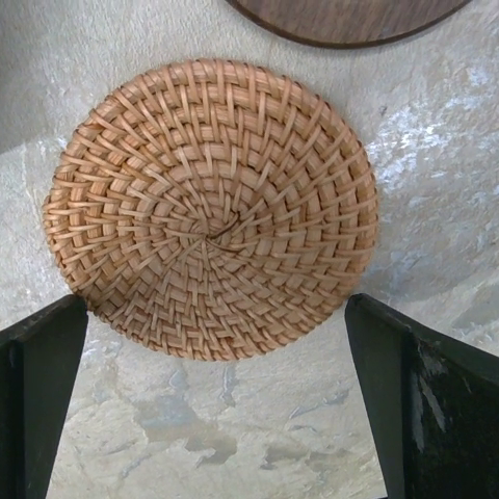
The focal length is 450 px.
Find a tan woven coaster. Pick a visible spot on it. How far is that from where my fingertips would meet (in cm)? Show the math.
Where the fingertips would meet: pixel (215, 303), depth ≈ 15.0 cm
Tan woven coaster: pixel (210, 207), depth ≈ 13.1 cm
Forward = object depth − fingertip depth = 13.1 − 15.0 = -1.9 cm
Right of the fingertips ≈ -0.1 cm
Down from the fingertips ≈ -3.0 cm
Straight-line distance = √(forward² + right² + down²) = √((-1.9)² + (-0.1)² + (-3.0)²) = 3.6 cm
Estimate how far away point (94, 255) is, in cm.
13.9
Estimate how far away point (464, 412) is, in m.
0.08
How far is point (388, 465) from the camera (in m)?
0.12
